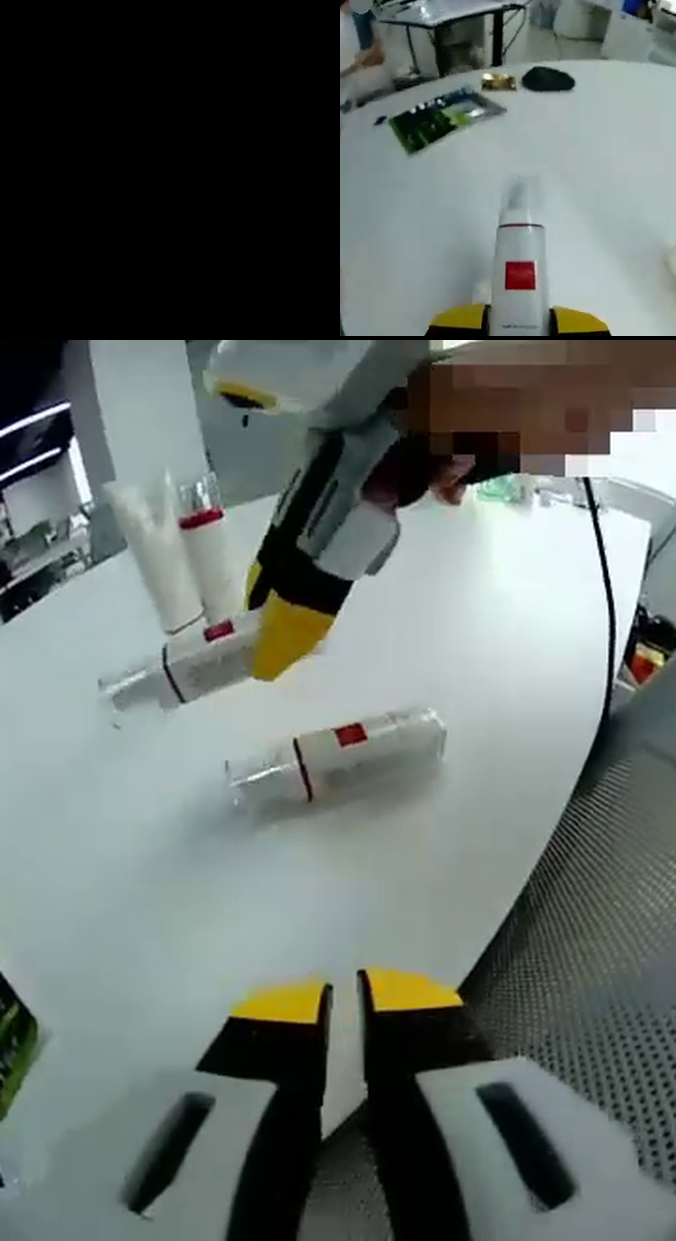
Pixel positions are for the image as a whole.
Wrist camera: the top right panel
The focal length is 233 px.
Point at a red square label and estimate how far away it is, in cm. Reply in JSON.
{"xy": [517, 283], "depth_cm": 10.7}
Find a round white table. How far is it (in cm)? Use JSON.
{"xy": [617, 178], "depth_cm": 28.2}
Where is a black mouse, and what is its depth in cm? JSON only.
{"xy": [548, 79], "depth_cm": 38.3}
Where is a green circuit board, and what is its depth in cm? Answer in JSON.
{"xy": [444, 117], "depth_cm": 32.3}
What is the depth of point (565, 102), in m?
0.374
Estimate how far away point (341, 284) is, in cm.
17.5
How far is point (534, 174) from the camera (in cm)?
27.3
